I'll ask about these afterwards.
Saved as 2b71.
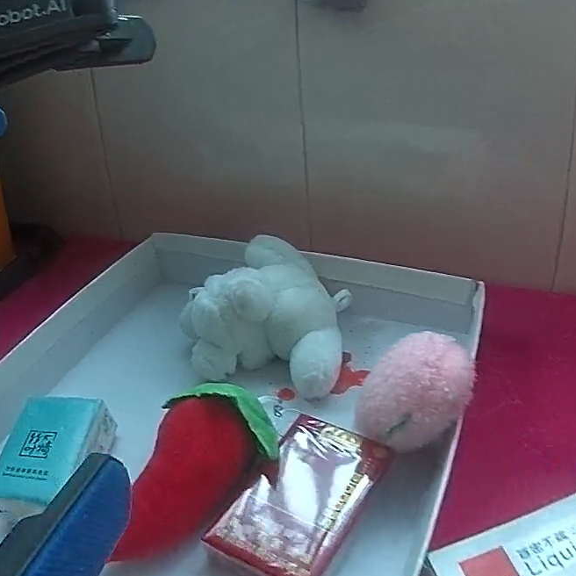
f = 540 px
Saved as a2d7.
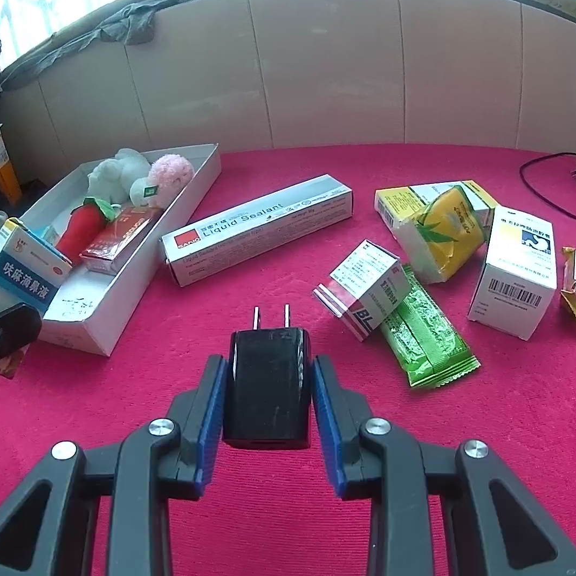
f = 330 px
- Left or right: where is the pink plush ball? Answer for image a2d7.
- Left.
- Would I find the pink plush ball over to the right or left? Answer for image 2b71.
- Right.
